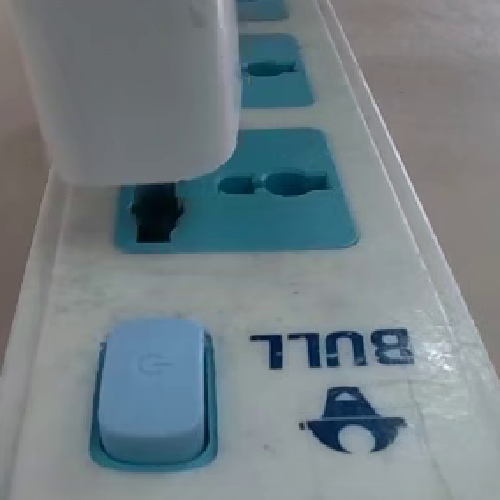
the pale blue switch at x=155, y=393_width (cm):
1
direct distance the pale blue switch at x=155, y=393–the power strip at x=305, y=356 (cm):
2
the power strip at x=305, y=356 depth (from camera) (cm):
8
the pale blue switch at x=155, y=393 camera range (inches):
3
